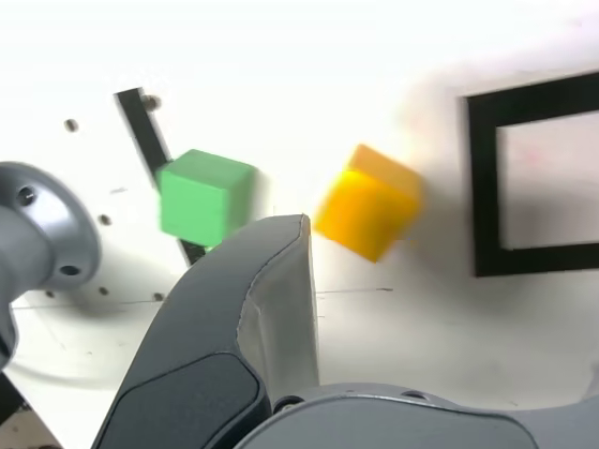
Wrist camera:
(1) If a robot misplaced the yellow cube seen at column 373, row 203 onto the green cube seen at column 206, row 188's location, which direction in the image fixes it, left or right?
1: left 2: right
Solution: 2
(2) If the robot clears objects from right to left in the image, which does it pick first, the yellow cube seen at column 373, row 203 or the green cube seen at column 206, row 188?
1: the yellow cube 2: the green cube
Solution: 1
